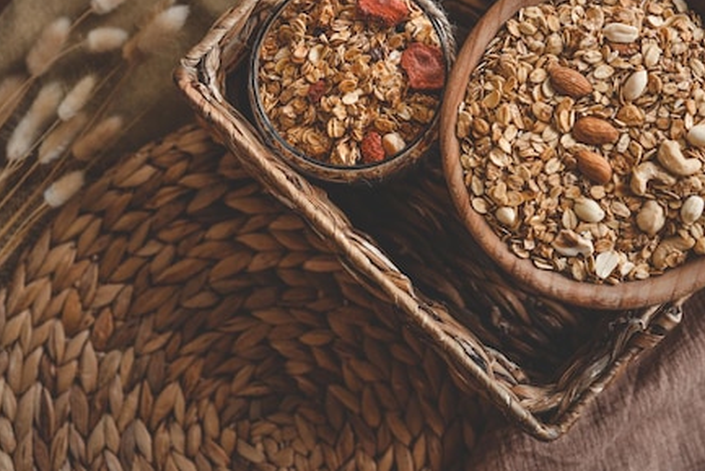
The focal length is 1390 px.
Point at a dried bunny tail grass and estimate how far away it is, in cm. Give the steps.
Pixel: (33, 121)
Endpoints: (8, 160), (59, 83)
Apparent size = √((59 - 8)² + (160 - 83)²) = 92 px
Actual size ≈ 4.8 cm
Depth = focal length × actual size / apparent size = 1390 × 4.8 / 92 = 72.5 cm
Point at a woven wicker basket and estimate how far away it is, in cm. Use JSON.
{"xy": [411, 219], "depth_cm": 71.7}
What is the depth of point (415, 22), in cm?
65.0
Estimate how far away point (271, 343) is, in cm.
71.7
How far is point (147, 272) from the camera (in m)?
0.712
